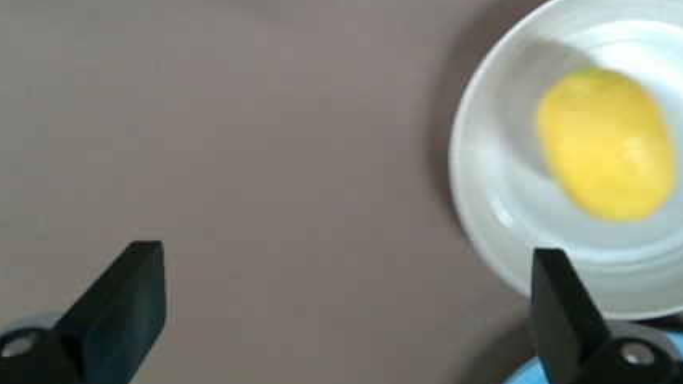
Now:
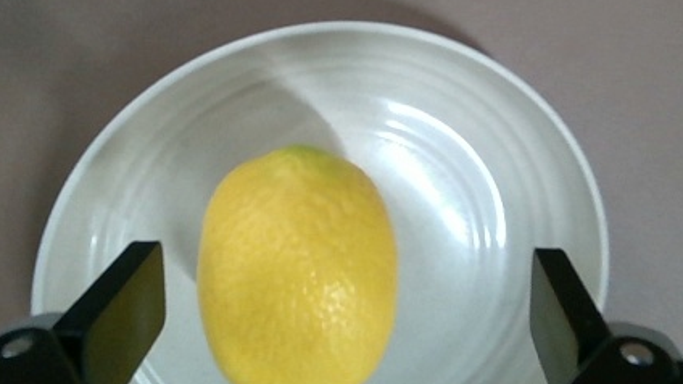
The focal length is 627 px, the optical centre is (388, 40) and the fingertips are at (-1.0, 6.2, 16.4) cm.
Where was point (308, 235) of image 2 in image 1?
[605, 116]
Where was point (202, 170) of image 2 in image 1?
[520, 104]
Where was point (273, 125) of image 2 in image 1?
[551, 63]
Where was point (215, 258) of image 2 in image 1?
[555, 145]
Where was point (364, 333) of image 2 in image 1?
[659, 161]
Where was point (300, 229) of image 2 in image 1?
[599, 114]
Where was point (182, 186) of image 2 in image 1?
[512, 117]
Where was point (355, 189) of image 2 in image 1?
[619, 83]
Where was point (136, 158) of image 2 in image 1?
[480, 111]
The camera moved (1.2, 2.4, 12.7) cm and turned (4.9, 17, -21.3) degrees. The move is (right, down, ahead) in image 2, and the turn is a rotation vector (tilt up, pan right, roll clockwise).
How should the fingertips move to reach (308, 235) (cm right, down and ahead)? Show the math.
In image 1: (605, 116)
Lens distortion: small
With the camera's turn undone = (605, 116) rotated by (-4.9, -17, 21.3) degrees = (367, 204)
Disparity in x = 367 - 308 = 59 px
Pixels from centre = 367 - 388 = -21 px
Depth = (focal length * move right - pixels from centre * move ahead) / disparity = (627 * 1.2 - (-21) * 12.7) / 59 = (752.4 - (-266.7)) / 59 = 1019.1 / 59 = 17.3 cm
Right of the camera = (x - centre x) * depth / focal length = (308 - 388) * 17.3 / 627 = -2.2 cm
Down from the camera = (y - centre y) * depth / focal length = (235 - 40) * 17.3 / 627 = 5.4 cm
Offset = (right, down, depth) - fingertips = (-2.2, 5.4, 17.3) - (-1.0, 6.2, 16.4) = (-1.2, -0.8, 0.9) cm
If I closed now, would that point be between the fingertips? maybe
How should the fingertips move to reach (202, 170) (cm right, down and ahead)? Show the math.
In image 1: (520, 104)
Lens distortion: small
With the camera's turn undone = (520, 104) rotated by (-4.9, -17, 21.3) degrees = (294, 166)
Disparity in x = 294 - 202 = 92 px
Pixels from centre = 294 - 388 = -94 px
Depth = (focal length * move right - pixels from centre * move ahead) / disparity = (627 * 1.2 - (-94) * 12.7) / 92 = (752.4 - (-1193.8)) / 92 = 1946.2 / 92 = 21.2 cm
Right of the camera = (x - centre x) * depth / focal length = (202 - 388) * 21.2 / 627 = -6.3 cm
Down from the camera = (y - centre y) * depth / focal length = (170 - 40) * 21.2 / 627 = 4.4 cm
Offset = (right, down, depth) - fingertips = (-6.3, 4.4, 21.2) - (-1.0, 6.2, 16.4) = (-5.3, -1.8, 4.8) cm
If I closed now, would that point be between the fingertips? no
